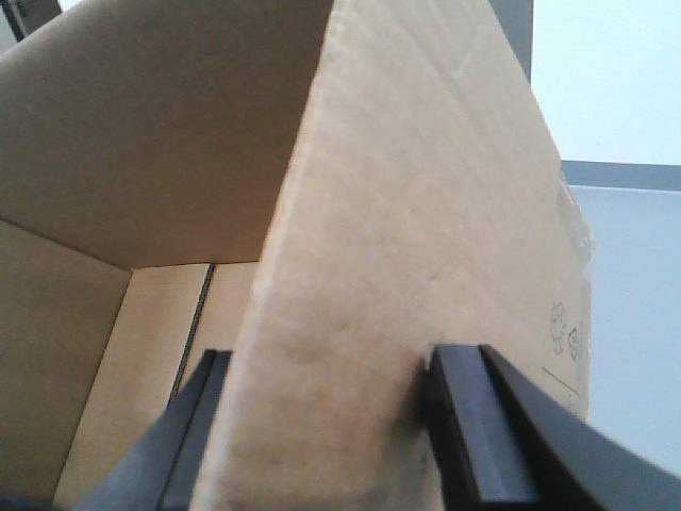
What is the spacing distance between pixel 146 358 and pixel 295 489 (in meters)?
0.378

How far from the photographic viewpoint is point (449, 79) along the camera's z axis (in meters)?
0.118

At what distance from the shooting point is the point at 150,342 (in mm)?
424

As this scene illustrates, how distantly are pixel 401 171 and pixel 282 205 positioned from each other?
3.0cm

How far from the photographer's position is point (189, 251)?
0.402 meters

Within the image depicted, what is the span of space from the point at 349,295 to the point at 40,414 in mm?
399

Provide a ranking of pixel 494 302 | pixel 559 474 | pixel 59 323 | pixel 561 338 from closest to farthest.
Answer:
1. pixel 559 474
2. pixel 494 302
3. pixel 561 338
4. pixel 59 323

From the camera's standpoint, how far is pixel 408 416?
0.101 metres

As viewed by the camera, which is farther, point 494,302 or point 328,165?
point 494,302

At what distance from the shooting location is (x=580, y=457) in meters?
0.070

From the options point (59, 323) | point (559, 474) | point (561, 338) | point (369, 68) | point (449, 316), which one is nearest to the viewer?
point (559, 474)

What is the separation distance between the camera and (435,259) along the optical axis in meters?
0.112

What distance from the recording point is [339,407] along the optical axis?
8.3cm

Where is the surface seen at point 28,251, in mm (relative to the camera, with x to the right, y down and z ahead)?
(-232, 10, 395)

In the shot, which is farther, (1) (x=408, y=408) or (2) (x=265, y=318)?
(1) (x=408, y=408)

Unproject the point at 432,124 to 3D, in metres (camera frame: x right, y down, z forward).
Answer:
(0.020, -0.024, 0.111)

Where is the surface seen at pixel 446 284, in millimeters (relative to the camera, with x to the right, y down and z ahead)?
(23, 10, 116)

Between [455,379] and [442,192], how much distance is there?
41 millimetres

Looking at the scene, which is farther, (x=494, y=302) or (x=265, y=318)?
(x=494, y=302)

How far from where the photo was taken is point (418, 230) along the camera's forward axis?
106 millimetres

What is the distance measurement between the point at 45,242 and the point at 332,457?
0.394 metres

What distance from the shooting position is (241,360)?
0.230ft

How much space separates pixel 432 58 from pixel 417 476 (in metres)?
0.087
